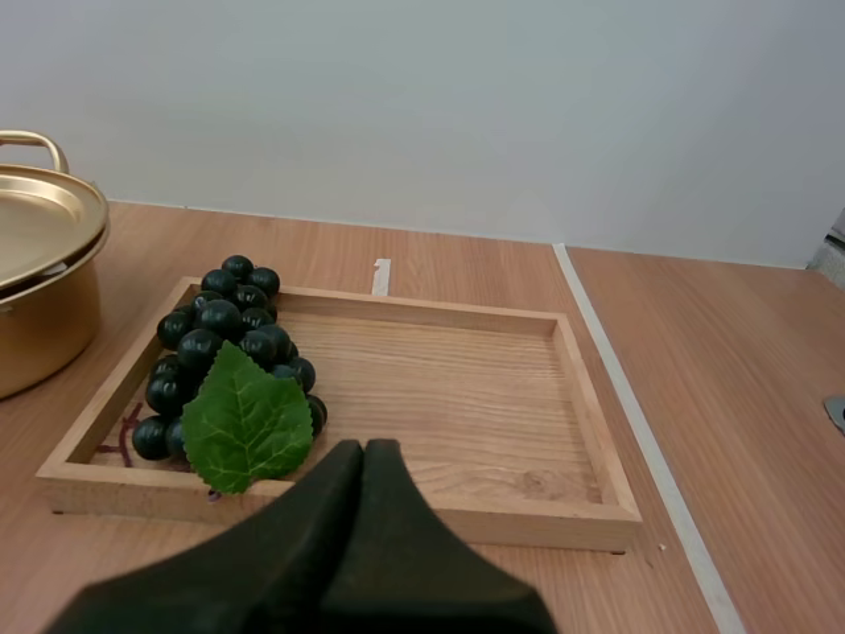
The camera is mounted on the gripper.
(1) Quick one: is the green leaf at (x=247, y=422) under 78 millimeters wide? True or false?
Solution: True
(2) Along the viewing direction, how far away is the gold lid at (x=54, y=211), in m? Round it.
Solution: 0.30 meters
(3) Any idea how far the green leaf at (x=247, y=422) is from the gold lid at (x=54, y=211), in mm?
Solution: 202 millimeters
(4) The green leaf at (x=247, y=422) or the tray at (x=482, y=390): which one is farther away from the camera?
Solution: The tray
